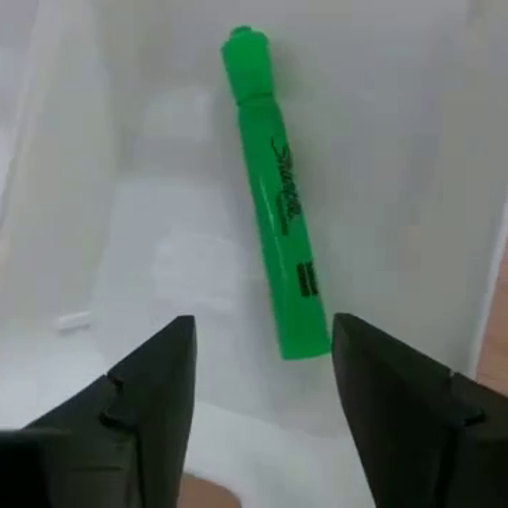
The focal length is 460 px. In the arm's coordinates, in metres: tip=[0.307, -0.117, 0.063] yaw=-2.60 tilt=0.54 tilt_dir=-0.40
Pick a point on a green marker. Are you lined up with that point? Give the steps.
Green marker: at (273, 196)
Going straight down, the gripper lands at: (308, 317)
Error right in the image ≈ -0.012 m
Error up in the image ≈ 0.044 m
Image right, in the arm's axes = (cos(yaw), sin(yaw)) = (cos(-2.60), sin(-2.60)) = (-0.857, -0.516)
Image up, in the arm's axes = (-sin(yaw), cos(yaw)) = (0.516, -0.857)
Move = error right × image right + error up × image up = -0.012 × (-0.857, -0.516) + 0.044 × (0.516, -0.857) = (0.033, -0.032) m
Goal = tip + move = (0.307, -0.117) + (0.033, -0.032) = (0.340, -0.149) m
Distance to move = √(0.033² + (-0.032)²) = 0.046 m
Lined up (within 0.02 m)? 0.046 ≥ 0.02, so no
